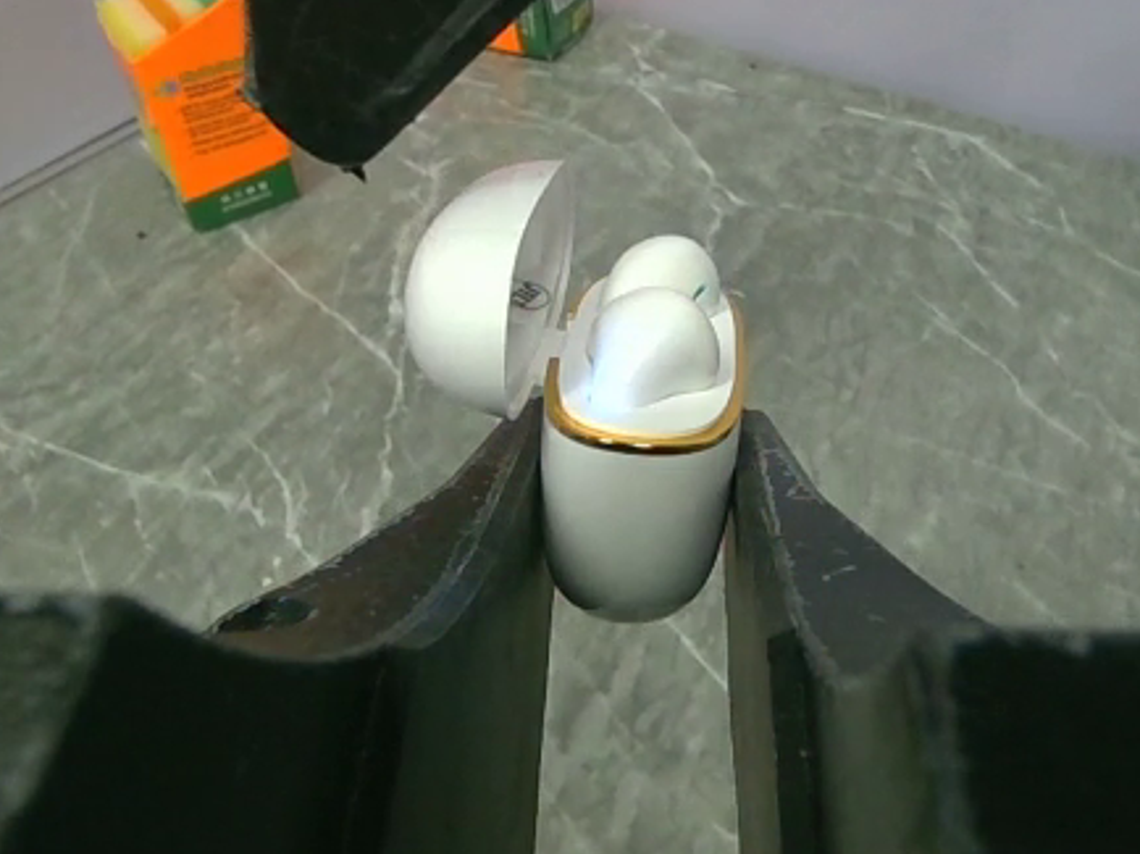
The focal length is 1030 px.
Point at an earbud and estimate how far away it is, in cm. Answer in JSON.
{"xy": [652, 335], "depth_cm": 11.6}
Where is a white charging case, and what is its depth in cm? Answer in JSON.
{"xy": [634, 487], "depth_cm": 11.1}
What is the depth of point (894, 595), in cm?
8.2
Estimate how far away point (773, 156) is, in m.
0.687
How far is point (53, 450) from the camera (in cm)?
48.7
